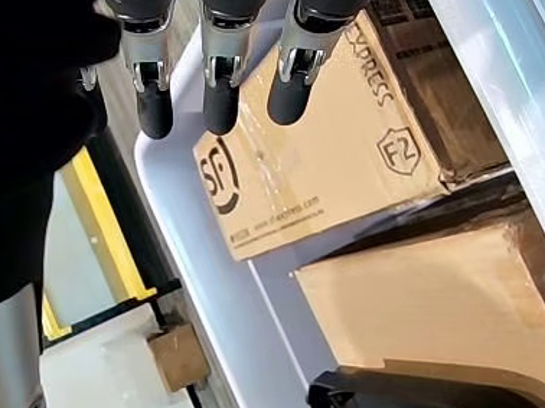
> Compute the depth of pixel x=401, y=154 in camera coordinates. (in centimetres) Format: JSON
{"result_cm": 33.0}
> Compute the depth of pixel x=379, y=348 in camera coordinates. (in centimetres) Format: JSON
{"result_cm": 46.8}
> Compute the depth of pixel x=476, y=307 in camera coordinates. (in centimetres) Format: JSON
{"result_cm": 35.6}
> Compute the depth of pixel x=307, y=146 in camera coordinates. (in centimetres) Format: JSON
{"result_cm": 39.4}
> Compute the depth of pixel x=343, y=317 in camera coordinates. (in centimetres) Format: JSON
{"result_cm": 49.8}
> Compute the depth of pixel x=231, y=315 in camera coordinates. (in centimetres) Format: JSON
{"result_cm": 56.2}
